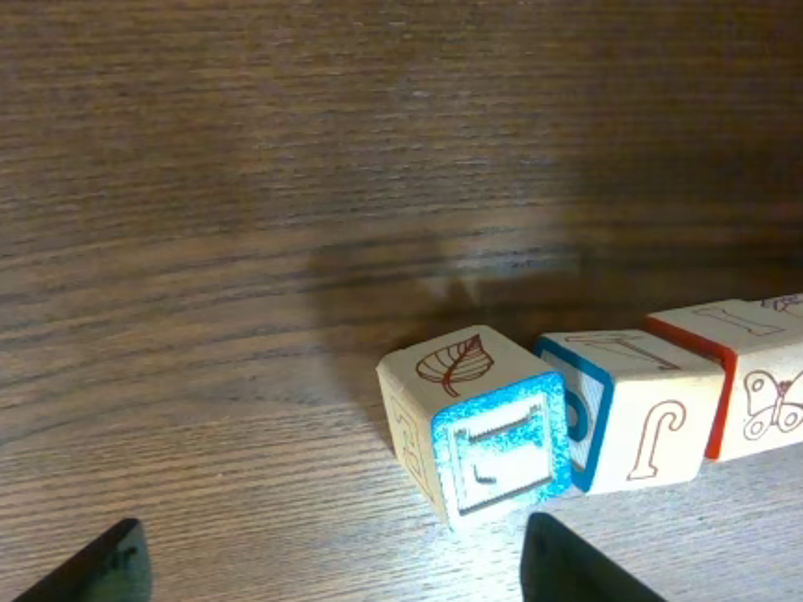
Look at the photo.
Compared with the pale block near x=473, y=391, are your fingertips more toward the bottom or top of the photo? bottom
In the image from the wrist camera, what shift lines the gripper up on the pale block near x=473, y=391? right 2.7 centimetres, up 0.9 centimetres
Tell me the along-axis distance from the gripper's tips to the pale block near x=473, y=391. 3.3 centimetres
